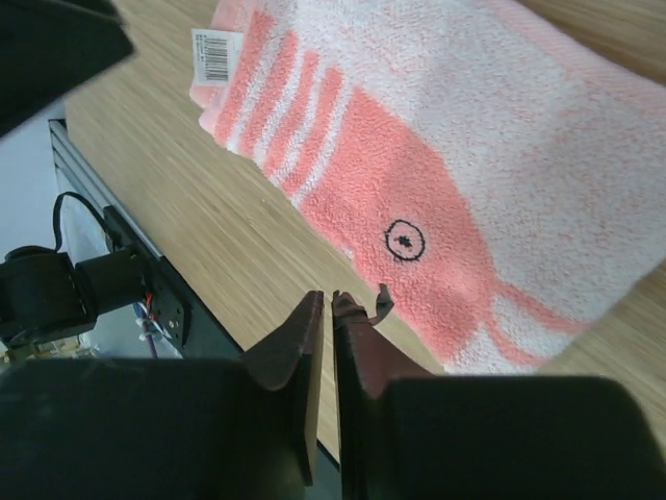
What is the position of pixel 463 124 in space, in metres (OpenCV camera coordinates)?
(0.049, -0.047, 0.154)

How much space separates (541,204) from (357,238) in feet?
0.284

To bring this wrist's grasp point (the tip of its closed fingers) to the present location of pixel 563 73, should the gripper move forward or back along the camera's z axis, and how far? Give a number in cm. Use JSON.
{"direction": "back", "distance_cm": 2.0}

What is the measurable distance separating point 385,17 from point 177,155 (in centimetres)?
24.6

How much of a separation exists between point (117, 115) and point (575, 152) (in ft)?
1.419

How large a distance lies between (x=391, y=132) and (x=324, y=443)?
0.816 feet

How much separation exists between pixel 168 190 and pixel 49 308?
6.13 inches

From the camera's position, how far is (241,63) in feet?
0.751

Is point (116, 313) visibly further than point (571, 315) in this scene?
Yes

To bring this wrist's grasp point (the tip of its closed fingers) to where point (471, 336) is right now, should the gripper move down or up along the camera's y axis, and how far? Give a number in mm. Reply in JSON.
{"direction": "down", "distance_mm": 20}

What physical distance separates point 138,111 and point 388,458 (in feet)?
1.397

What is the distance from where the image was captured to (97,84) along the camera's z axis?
435 millimetres

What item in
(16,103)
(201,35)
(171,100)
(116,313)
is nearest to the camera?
(16,103)

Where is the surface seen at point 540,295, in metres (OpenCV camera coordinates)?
(0.079, 0.017, 0.154)

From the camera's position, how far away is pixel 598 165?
5.19 inches

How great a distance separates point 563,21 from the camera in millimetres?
136

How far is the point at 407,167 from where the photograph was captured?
0.175 m

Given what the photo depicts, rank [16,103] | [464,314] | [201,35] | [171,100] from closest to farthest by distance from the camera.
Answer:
[16,103] → [464,314] → [201,35] → [171,100]

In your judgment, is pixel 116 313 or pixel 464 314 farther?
pixel 116 313

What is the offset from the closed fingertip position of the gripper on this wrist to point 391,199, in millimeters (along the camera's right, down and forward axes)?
(29, -41, 36)

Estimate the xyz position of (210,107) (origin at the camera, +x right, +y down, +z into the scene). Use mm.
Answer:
(-79, -90, 258)

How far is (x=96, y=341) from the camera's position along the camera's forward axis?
2.531ft

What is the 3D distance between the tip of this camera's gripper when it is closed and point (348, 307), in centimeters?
3.1

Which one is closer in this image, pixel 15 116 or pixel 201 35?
pixel 15 116

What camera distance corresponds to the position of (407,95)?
0.166 m

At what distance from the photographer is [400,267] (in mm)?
191

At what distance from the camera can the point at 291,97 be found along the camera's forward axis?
209mm
